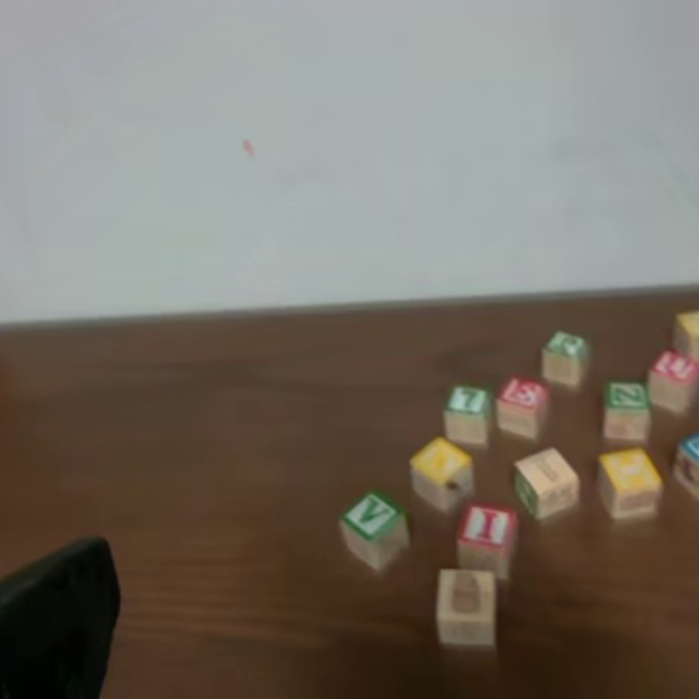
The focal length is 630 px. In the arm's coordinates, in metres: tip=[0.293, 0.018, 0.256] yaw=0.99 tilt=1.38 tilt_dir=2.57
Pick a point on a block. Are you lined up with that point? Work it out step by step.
Block: pixel (373, 521)
Going straight down, the gripper lands: below the image
Error right in the image ≈ -0.042 m
Error up in the image ≈ 0.191 m
Image right, in the arm's axes = (cos(yaw), sin(yaw)) = (cos(0.99), sin(0.99)) = (0.549, 0.836)
Image up, in the arm's axes = (-sin(yaw), cos(yaw)) = (-0.836, 0.549)
Move = error right * image right + error up * image up = -0.042 * (0.549, 0.836) + 0.191 * (-0.836, 0.549) = (-0.183, 0.070) m
New position = tip + move = (0.293, 0.018) + (-0.183, 0.070) = (0.110, 0.088) m
Length of the move = sqrt((-0.183)^2 + 0.070^2) = 0.196 m
Lined up (within 0.02 m)? 0.196 >= 0.02, so no
